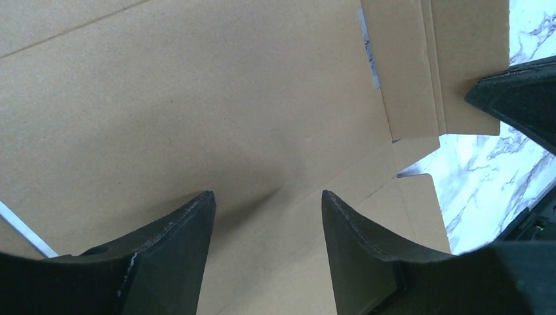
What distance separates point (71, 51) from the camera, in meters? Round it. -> 0.11 m.
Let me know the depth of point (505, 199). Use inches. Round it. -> 13 in.
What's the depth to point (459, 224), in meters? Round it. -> 0.28 m.
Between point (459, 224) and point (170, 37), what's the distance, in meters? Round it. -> 0.30 m.
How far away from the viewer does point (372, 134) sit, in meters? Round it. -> 0.20 m.
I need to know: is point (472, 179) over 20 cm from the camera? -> Yes.
